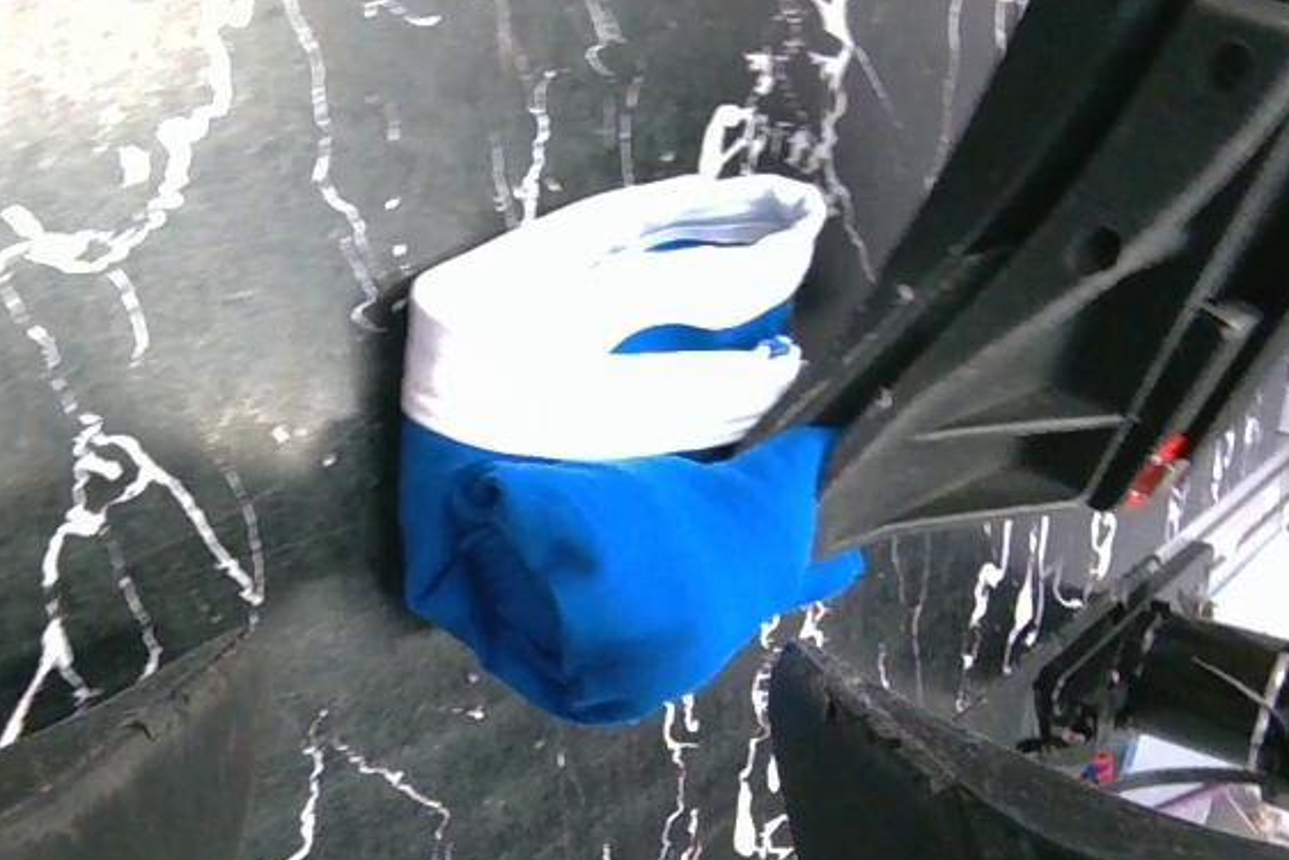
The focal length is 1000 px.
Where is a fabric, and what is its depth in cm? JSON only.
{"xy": [606, 537], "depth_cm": 15.7}
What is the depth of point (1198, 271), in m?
0.18
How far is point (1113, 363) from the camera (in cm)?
19.9
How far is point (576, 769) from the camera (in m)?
0.23
